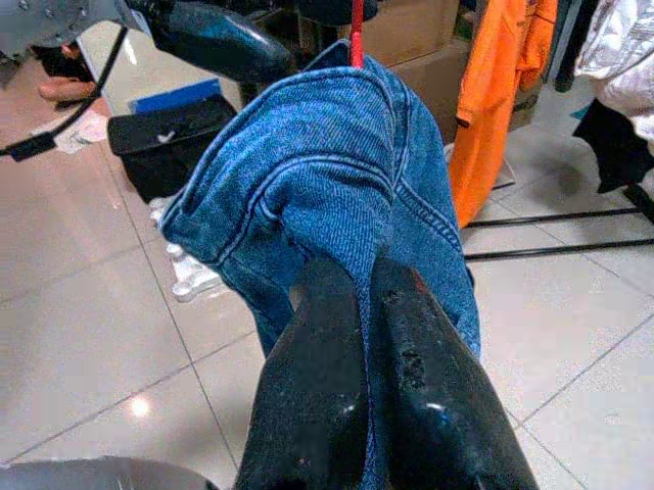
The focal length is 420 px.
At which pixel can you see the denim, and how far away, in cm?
(307,174), 10.4 cm

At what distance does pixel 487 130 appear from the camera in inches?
37.05

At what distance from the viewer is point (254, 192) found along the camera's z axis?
11.1 cm

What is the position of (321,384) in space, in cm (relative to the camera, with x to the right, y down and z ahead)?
(-0.1, 2.1, 5.9)

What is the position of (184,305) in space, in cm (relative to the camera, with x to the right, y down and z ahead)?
(-41.9, 19.6, 123.1)

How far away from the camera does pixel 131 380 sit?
42.00 inches

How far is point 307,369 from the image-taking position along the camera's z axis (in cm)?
6.1

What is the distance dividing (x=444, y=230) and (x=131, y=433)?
1050mm

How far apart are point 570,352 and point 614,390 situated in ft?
0.350

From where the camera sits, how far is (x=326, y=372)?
0.198ft

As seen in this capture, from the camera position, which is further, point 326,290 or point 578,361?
point 578,361

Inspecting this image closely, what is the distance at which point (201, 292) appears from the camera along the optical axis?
4.141ft

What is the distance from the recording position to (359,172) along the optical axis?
0.106m

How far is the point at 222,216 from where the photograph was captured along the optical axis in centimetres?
12.2

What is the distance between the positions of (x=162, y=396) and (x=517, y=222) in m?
1.119

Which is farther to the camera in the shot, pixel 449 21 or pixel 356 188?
pixel 449 21

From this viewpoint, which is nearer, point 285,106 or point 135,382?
point 285,106

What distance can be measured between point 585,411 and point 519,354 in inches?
6.47
